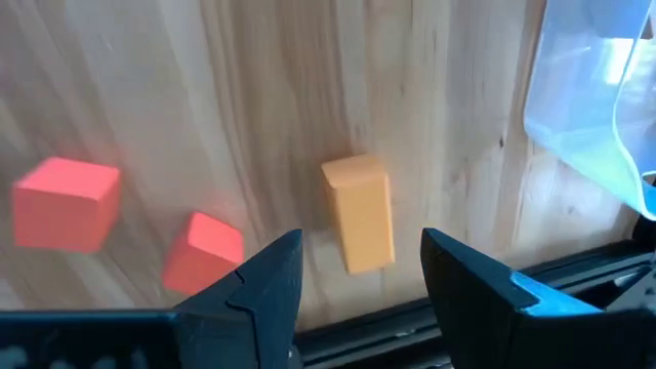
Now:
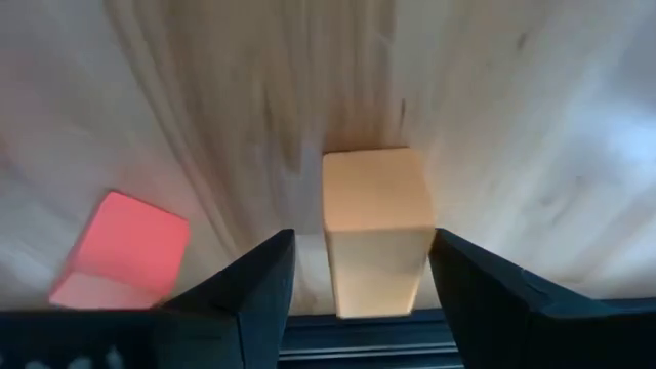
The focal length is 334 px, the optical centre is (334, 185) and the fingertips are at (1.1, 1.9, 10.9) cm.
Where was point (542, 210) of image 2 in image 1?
[455, 185]
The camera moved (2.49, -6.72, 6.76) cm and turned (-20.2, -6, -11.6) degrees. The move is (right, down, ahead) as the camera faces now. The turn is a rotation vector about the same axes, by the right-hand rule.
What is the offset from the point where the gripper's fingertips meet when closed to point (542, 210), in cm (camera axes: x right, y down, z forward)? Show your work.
Same point in image 1: (455, 185)
Lens distortion: small
Without the rotation = (455, 185) rotated by (20.2, 6, 11.6) degrees = (514, 92)
Parallax in y = 92 - 210 = -118 px
Pixels from centre = 92 - 185 = -93 px
Depth = (focal length · move down - pixels from centre · move ahead) / parallax = (334 · (-6.72) - (-93) · 6.76) / (-118) = (-2244.48 - (-628.68)) / (-118) = -1615.8 / (-118) = 13.7 cm
Right of the camera = (x - centre x) · depth / focal length = (542 - 334) · 13.7 / 334 = 8.5 cm
Down from the camera = (y - centre y) · depth / focal length = (210 - 185) · 13.7 / 334 = 1.0 cm
Offset = (right, down, depth) - fingertips = (8.5, 1.0, 13.7) - (1.1, 1.9, 10.9) = (7.4, -0.9, 2.8) cm
Would closing now pinch that exact spot? no
